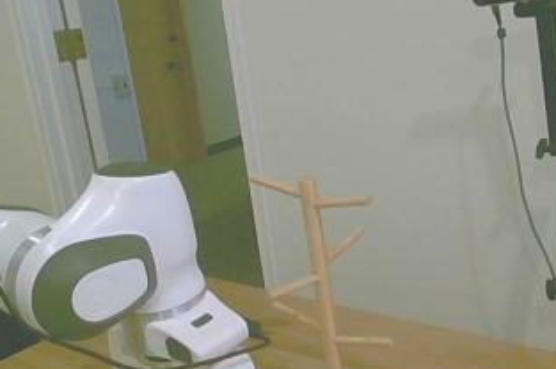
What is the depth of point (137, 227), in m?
0.603
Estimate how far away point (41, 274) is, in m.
0.549
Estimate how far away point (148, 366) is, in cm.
71.1
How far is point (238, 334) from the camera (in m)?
0.642
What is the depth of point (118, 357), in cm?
74.9
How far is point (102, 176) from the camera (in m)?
0.613
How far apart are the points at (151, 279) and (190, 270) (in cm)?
5.7
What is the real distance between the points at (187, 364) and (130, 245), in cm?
12.5
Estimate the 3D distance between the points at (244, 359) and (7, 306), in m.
0.212
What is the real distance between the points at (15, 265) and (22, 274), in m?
0.016
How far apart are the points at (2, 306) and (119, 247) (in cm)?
12.2
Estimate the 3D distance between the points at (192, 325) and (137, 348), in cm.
6.2
